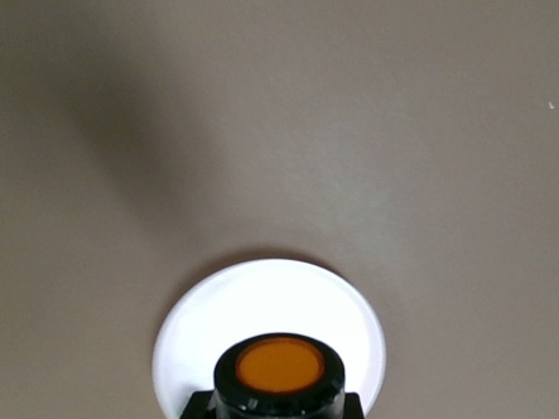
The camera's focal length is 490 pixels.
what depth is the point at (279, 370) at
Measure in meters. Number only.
0.128
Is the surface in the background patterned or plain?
Plain
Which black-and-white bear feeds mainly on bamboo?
The giant panda
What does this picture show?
A round white plate-like object lies on a plain grey-brown surface, with a black device with an orange round top in front of it at the bottom edge.
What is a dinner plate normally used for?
Serving food
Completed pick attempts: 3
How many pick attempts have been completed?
3 pick attempts have been completed.
